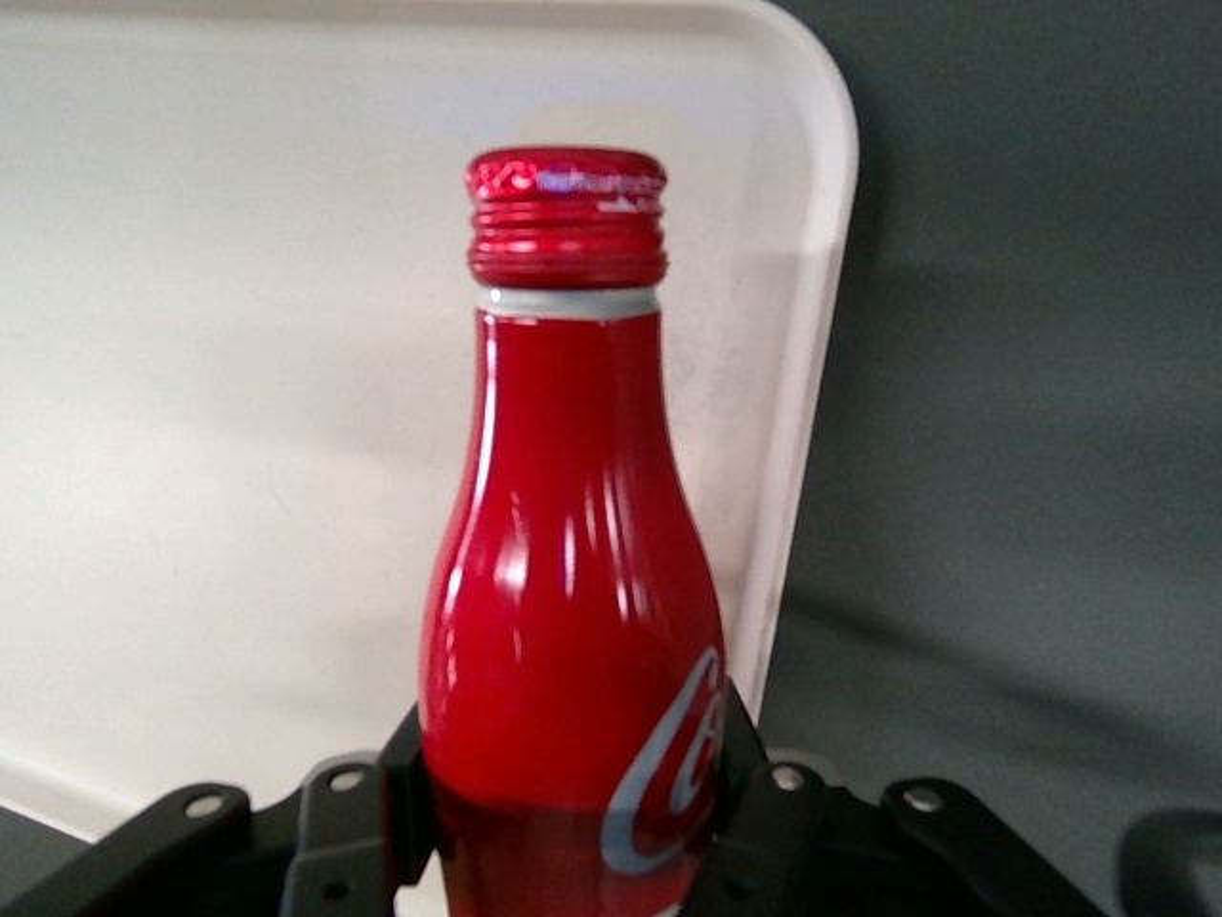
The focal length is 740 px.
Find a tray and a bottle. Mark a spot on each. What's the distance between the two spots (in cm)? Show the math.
Tray: pixel (239, 295), depth: about 20.6 cm
Bottle: pixel (575, 654), depth: about 9.9 cm
Offset in the image plane: about 12.5 cm
Depth offset = 20.6 - 9.9 = 10.7 cm
Distance = sqrt(offset in the image plane^2 + depth offset^2) = sqrt(12.5^2 + 10.7^2) = 16.5 cm
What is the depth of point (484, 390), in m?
0.102
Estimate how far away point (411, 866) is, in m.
0.114
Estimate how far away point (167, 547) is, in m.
0.229
